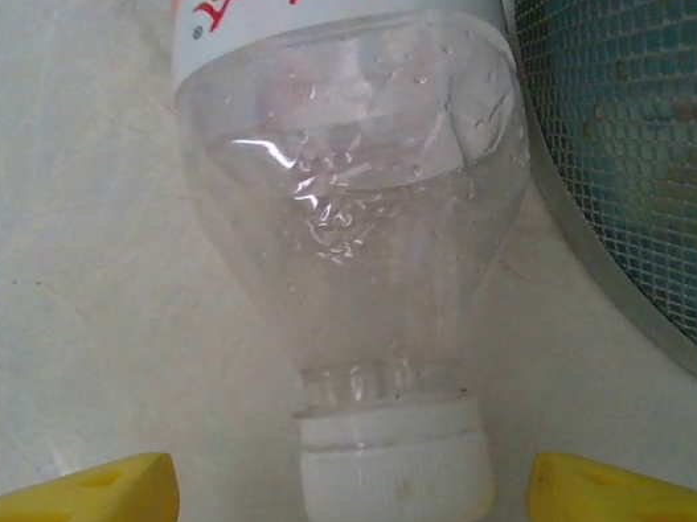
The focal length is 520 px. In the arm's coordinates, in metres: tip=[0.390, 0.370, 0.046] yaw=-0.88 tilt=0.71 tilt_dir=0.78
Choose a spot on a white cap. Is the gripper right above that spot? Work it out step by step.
White cap: pixel (397, 480)
Going straight down, the gripper lands at: (352, 481)
Offset right in the picture ≈ 0.008 m
Offset up in the picture ≈ 0.002 m
Picture right, in the arm's axes = (cos(yaw), sin(yaw)) = (cos(-0.88), sin(-0.88)) = (0.637, -0.771)
Picture up, in the arm's axes = (-sin(yaw), cos(yaw)) = (0.771, 0.637)
Move = offset right × picture right + offset up × picture up = 0.008 × (0.637, -0.771) + 0.002 × (0.771, 0.637) = (0.007, -0.005) m
New position = tip + move = (0.390, 0.370) + (0.007, -0.005) = (0.397, 0.365) m
Length of the move = √(0.007² + (-0.005)²) = 0.009 m
Lined up (within 0.02 m)? 0.009 < 0.02, so yes
